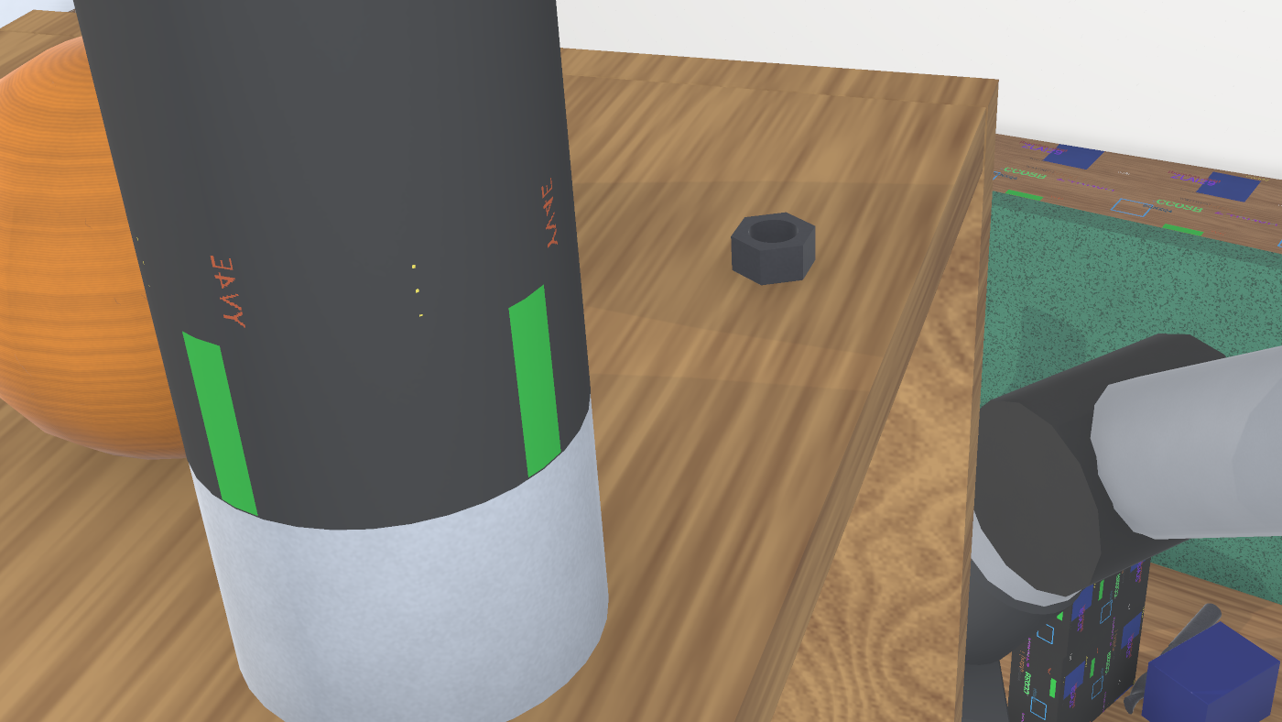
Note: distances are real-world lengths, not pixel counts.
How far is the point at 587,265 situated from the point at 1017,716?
756 mm

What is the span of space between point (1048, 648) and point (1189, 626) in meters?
0.161

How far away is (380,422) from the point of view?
0.699 ft

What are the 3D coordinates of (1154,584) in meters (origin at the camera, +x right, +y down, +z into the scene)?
(0.358, 0.155, 1.155)

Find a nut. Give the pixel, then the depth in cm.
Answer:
[773, 248], 34.9 cm

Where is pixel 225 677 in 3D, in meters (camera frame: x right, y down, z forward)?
(-0.065, 0.049, 0.258)

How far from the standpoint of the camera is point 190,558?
0.932ft

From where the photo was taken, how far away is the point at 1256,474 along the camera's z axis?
537 millimetres

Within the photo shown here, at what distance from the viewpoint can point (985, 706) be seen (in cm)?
75.9

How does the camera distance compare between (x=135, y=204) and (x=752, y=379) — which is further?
(x=752, y=379)

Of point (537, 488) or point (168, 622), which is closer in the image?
point (537, 488)

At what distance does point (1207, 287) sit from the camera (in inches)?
41.31

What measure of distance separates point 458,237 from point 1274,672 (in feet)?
3.076

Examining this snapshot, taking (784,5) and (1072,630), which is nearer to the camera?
(1072,630)

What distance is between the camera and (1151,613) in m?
1.130

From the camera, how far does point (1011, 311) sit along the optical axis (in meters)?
1.143

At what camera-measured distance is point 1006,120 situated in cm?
372.0

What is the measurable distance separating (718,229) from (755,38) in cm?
365.2
